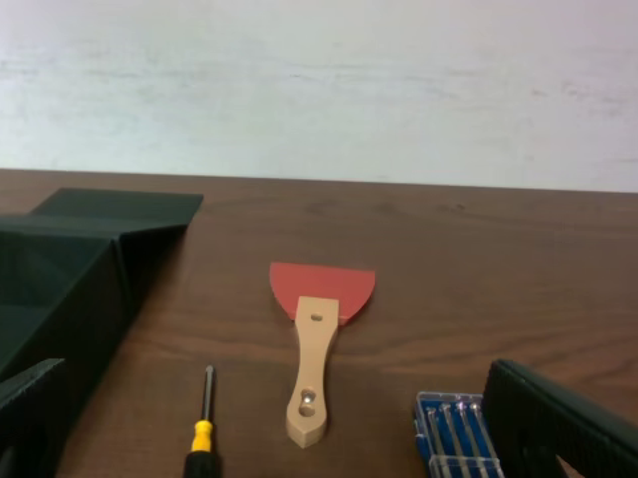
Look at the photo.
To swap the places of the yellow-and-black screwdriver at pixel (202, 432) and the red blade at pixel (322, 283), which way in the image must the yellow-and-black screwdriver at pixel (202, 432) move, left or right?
right

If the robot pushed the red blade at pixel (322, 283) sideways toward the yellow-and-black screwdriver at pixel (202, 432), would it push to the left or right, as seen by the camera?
left

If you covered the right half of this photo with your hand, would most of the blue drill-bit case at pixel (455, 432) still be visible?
no

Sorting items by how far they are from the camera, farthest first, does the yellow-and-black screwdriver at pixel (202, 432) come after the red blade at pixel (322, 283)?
yes

